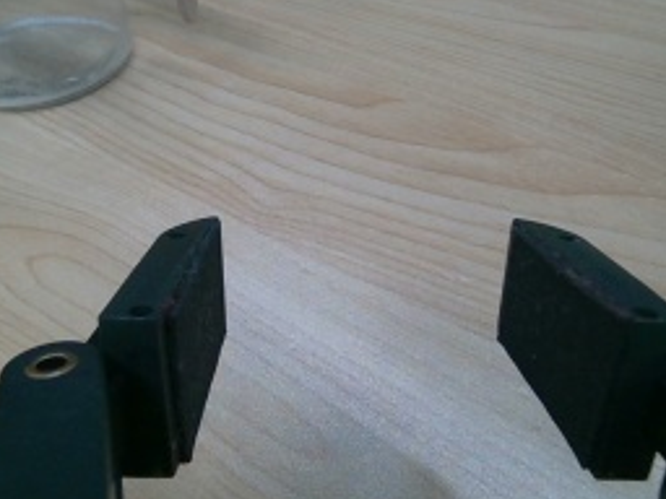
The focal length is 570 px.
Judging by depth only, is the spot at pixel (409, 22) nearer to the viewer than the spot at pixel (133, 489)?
no

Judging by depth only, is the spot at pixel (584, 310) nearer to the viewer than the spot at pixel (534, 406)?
yes

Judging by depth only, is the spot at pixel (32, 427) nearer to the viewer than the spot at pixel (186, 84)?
yes

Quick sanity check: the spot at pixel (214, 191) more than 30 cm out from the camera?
no

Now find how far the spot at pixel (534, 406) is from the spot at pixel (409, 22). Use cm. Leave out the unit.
18.9

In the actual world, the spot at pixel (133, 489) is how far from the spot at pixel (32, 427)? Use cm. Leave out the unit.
7.6

